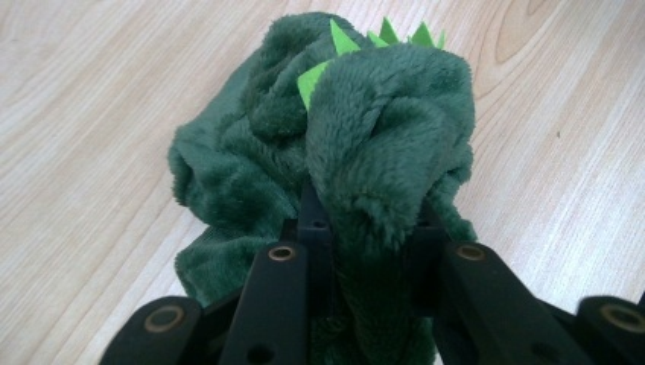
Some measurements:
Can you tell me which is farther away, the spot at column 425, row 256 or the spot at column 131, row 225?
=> The spot at column 131, row 225.
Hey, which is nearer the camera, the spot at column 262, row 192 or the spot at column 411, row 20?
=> The spot at column 262, row 192.
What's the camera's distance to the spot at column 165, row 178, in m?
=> 0.187 m.
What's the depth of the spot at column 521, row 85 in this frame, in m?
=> 0.196 m.
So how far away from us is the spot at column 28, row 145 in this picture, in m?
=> 0.188 m.
